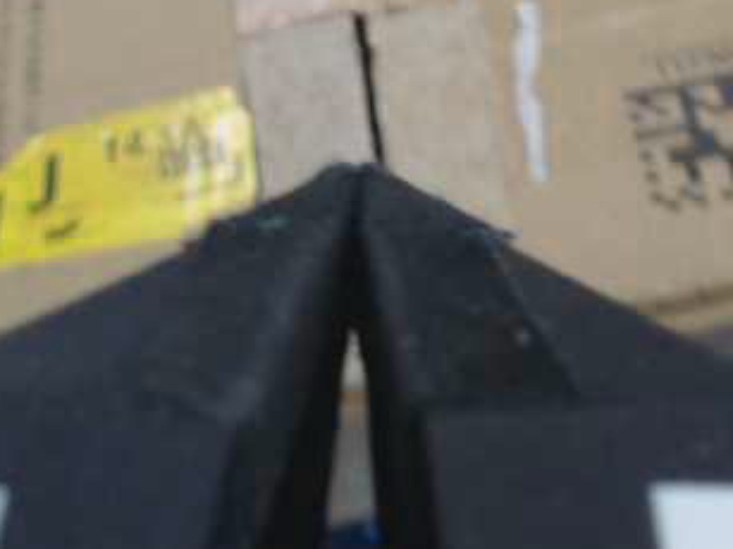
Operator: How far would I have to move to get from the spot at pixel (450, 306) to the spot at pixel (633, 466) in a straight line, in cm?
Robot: ~2.9 cm
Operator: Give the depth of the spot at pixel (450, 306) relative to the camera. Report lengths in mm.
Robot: ~98 mm
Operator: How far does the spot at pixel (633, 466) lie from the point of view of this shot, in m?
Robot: ~0.070 m
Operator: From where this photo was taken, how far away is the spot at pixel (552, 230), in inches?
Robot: ~10.8 in
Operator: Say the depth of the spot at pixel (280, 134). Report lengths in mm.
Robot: ~300 mm
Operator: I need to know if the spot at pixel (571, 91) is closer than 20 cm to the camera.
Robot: no
